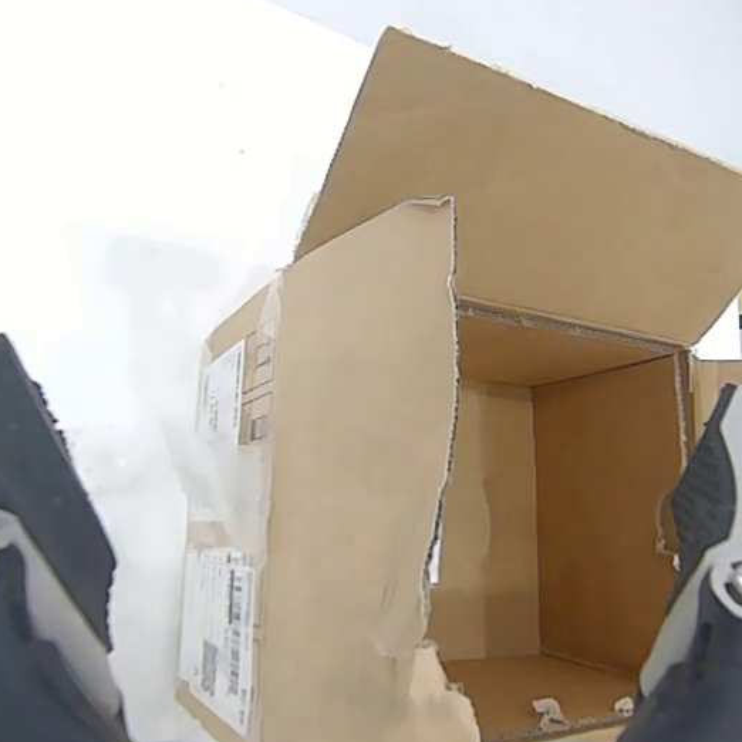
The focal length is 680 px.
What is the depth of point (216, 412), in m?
0.435
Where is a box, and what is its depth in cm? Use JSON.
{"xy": [448, 422], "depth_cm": 22.4}
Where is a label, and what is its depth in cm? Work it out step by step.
Position in the image: (221, 579)
Endpoints: (216, 713), (219, 547)
Size in the image = √((219 - 216)² + (713 - 547)²) = 166 px
Real size ≈ 8.6 cm
Distance from the camera = focal length · real size / size in the image = 680 · 8.6 / 166 = 35.2 cm
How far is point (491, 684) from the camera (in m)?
0.452
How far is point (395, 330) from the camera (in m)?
0.251
